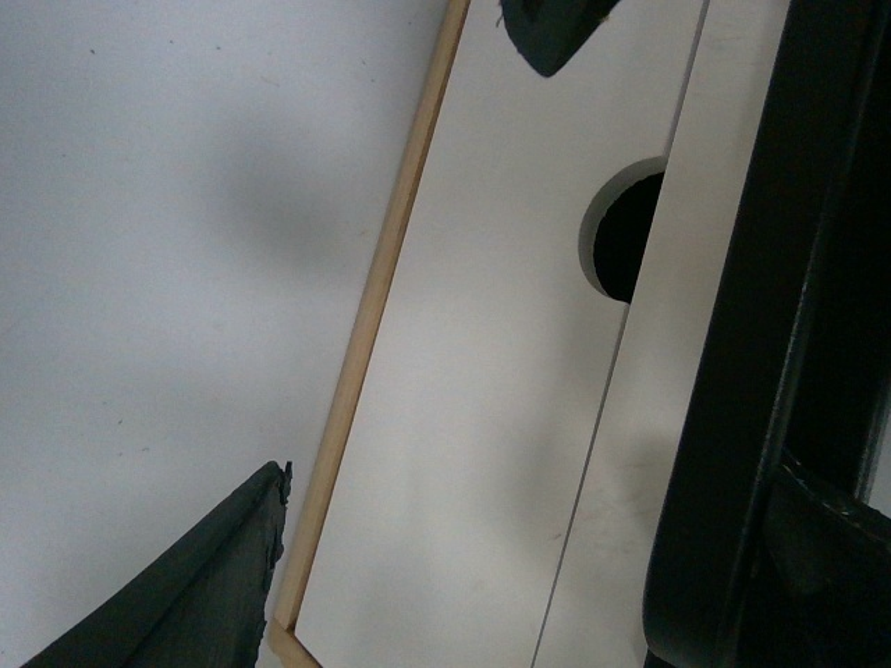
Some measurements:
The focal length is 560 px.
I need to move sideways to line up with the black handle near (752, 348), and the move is 4.0 cm right.
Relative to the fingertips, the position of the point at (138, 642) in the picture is lower.
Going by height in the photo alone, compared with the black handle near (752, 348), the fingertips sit lower.
